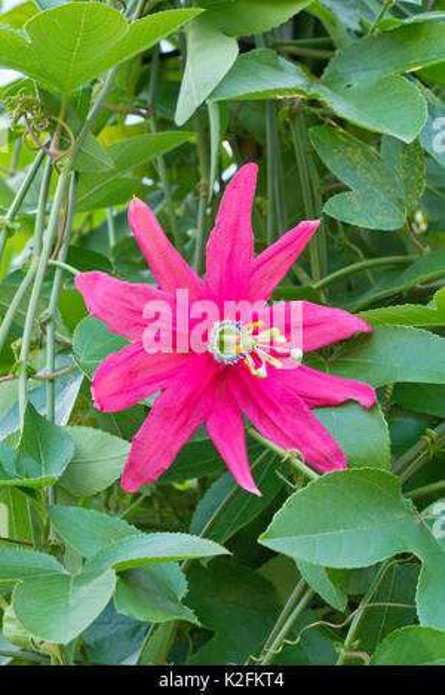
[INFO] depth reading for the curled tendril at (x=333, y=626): 510mm.
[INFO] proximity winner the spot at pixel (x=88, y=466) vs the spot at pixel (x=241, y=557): The spot at pixel (x=88, y=466).
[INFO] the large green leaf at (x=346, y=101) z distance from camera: 550mm.
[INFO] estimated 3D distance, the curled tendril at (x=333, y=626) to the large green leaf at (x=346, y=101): 201mm.
